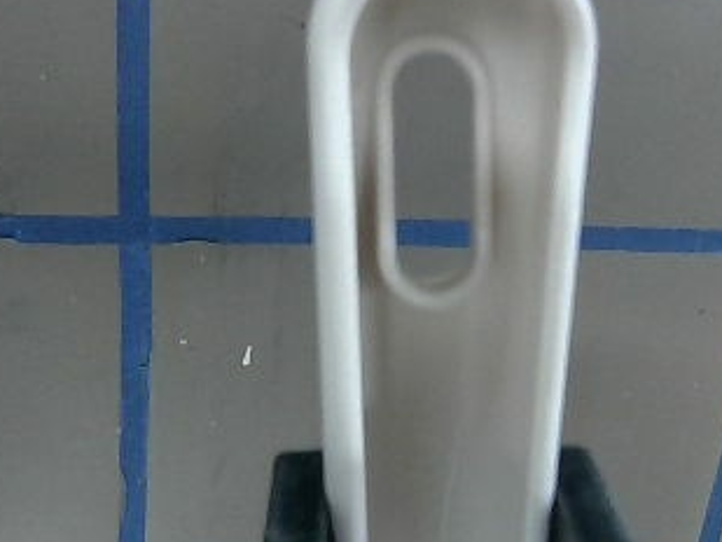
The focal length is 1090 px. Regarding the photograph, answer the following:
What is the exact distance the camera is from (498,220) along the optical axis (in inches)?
5.83

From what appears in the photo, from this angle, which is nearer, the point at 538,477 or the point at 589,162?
the point at 538,477

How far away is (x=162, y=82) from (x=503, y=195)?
215 mm

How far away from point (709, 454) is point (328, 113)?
0.360 m

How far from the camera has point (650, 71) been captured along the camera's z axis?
0.364 metres

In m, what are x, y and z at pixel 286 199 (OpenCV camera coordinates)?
(-0.025, -0.024, 0.362)

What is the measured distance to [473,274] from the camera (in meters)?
0.157

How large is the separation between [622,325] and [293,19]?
16.9cm

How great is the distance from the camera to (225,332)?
380mm

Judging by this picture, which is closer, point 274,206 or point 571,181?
point 571,181

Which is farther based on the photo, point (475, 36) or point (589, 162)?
point (589, 162)

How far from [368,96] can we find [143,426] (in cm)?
27.5

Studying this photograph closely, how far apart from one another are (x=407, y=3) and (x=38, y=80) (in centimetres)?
22.6

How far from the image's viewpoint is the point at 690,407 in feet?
1.405

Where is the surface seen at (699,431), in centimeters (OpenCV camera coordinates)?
(13.4, 6.3, 43.4)

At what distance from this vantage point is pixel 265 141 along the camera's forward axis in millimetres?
352

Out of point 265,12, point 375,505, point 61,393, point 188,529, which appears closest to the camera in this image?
point 375,505

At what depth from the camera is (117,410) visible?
385 millimetres

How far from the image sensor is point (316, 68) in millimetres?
121

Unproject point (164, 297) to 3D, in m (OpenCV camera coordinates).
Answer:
(-0.066, 0.009, 0.370)

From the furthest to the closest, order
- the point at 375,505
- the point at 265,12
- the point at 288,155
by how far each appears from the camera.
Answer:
the point at 288,155 > the point at 265,12 > the point at 375,505

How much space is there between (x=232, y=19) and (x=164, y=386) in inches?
5.19

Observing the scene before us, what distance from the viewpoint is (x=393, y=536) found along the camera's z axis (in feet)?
0.535
